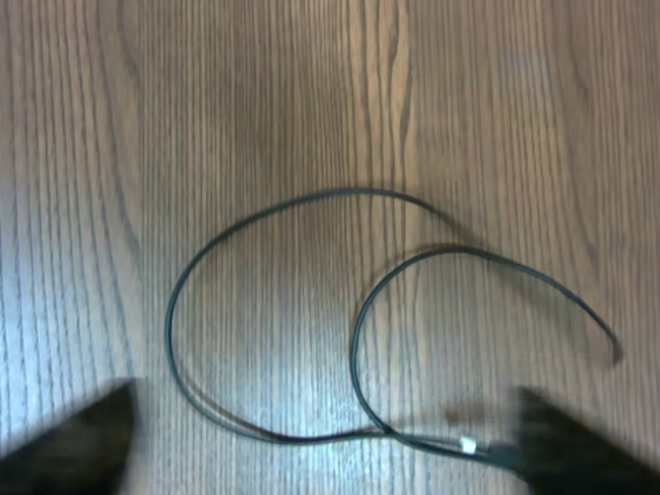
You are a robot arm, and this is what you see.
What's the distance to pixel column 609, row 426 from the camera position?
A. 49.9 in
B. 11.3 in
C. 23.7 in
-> B
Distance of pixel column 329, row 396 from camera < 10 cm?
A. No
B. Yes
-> A
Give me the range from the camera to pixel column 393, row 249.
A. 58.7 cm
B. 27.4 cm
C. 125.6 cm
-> B
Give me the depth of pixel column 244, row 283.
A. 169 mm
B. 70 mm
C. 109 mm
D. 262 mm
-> D
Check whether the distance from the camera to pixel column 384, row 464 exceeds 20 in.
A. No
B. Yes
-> A
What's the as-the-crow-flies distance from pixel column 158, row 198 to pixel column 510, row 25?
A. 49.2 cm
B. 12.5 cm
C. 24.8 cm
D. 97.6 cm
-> C
